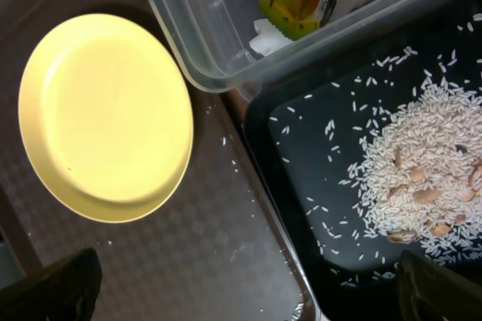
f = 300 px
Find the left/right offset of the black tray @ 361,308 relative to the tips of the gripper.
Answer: 96mm to the right
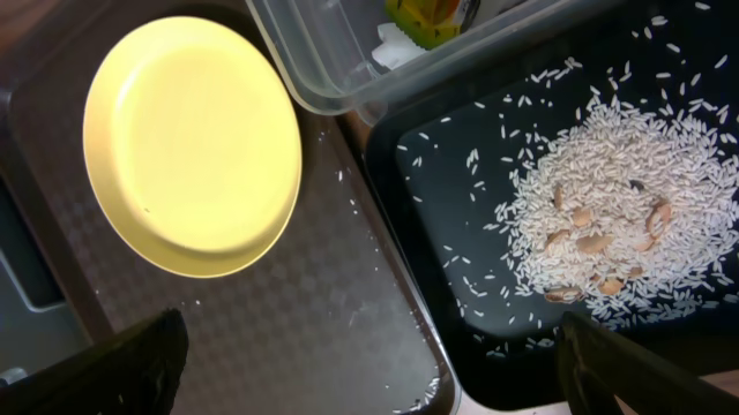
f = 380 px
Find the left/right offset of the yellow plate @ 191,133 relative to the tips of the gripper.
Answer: 134mm to the left
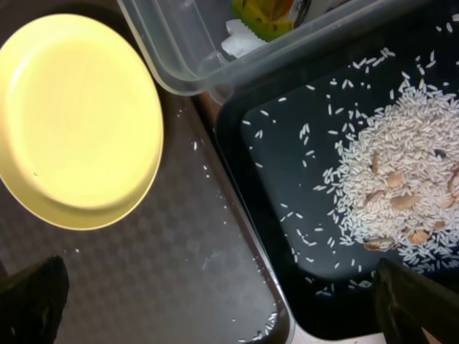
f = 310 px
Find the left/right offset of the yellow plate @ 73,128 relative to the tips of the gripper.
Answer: 134mm to the left
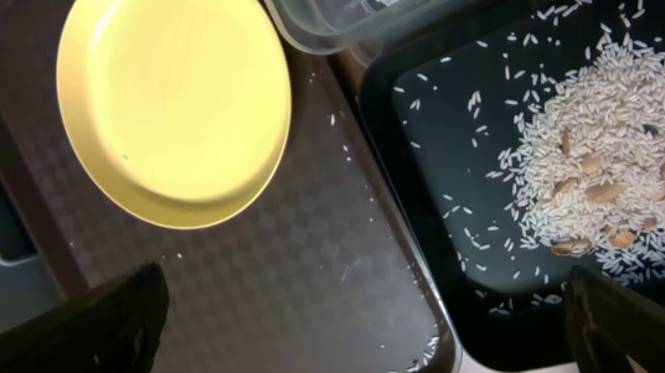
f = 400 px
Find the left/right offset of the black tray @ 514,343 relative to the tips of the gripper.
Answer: 95mm to the right
